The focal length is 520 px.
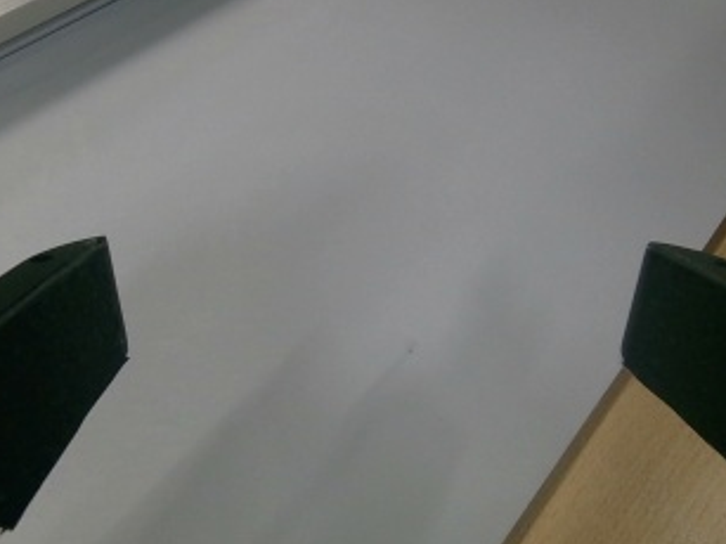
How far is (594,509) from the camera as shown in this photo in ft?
0.442

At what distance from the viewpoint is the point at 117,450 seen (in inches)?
4.84

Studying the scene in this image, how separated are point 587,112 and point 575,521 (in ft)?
0.459

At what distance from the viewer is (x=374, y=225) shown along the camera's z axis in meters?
0.162

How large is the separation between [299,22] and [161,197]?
4.16 inches

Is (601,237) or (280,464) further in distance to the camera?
(601,237)

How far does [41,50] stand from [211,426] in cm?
18.0

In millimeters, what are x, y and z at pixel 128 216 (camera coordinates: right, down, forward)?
(-75, -18, 161)

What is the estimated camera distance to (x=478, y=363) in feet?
0.456

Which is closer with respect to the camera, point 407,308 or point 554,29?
point 407,308

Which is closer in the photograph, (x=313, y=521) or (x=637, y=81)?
(x=313, y=521)

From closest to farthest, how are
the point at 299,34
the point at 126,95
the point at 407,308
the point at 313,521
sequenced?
the point at 313,521 < the point at 407,308 < the point at 126,95 < the point at 299,34

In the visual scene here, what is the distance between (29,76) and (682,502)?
263 millimetres

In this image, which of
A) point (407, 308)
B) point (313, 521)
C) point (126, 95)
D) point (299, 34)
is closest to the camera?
point (313, 521)

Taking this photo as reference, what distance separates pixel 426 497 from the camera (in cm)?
12.0

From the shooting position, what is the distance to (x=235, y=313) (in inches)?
5.68

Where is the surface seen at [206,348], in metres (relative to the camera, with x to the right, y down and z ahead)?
(-0.043, 0.021, 0.138)

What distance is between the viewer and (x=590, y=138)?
0.610 ft

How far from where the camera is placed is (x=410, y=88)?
19.8 cm

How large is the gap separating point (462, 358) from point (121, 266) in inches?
4.07

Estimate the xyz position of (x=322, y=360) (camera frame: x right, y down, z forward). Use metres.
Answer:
(-0.011, 0.024, 0.138)

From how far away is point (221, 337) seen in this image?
14.0 cm
